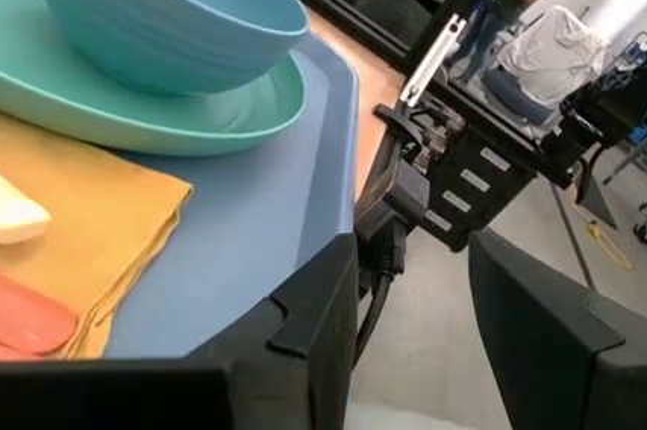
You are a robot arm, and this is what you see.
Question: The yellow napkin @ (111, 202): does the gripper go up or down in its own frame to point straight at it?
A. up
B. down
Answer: B.

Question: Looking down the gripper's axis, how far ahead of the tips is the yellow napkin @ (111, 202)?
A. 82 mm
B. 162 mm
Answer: A.

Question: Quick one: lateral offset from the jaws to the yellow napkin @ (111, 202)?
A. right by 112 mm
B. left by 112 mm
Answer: B.

